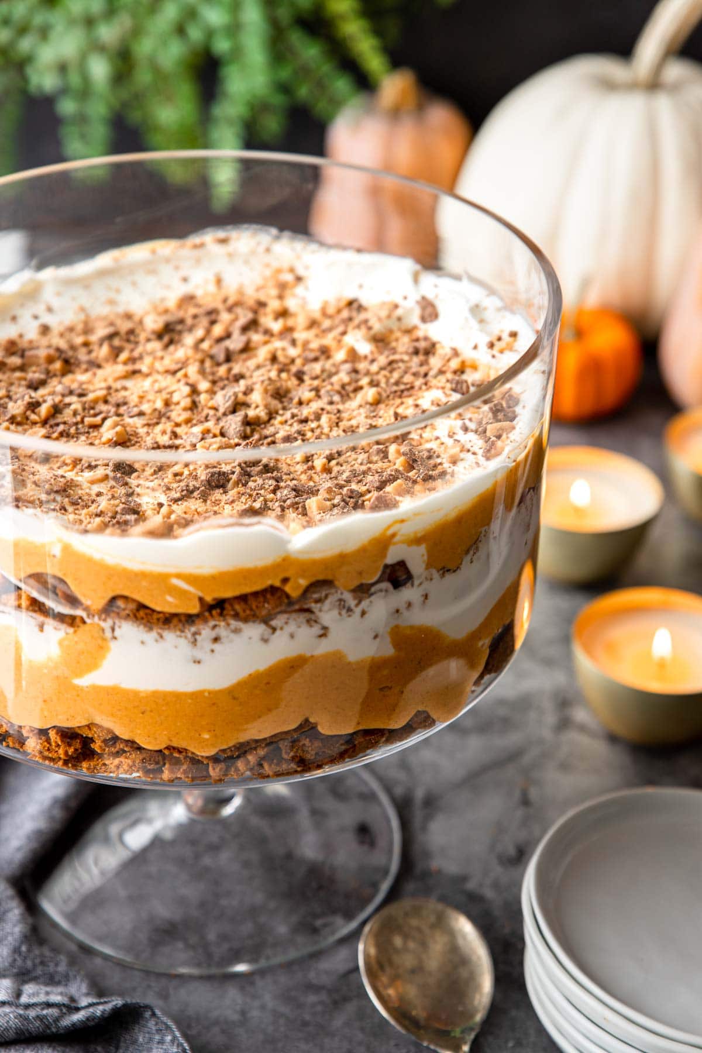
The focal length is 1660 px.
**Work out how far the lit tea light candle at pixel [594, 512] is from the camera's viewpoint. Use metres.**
The depth of the lit tea light candle at pixel [594, 512] is 0.741 m.

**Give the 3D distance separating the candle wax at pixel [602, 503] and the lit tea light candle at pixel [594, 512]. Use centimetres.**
The candle wax at pixel [602, 503] and the lit tea light candle at pixel [594, 512] sit about 0.8 cm from each other.

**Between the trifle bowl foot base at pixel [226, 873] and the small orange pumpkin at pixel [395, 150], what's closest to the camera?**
Checking the trifle bowl foot base at pixel [226, 873] against the small orange pumpkin at pixel [395, 150], the one with less depth is the trifle bowl foot base.

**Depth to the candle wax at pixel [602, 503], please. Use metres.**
The candle wax at pixel [602, 503] lies at roughly 0.746 m from the camera.

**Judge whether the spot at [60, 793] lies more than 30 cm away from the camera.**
Yes

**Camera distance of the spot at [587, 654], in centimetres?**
The spot at [587, 654] has a depth from the camera of 66.1 cm.

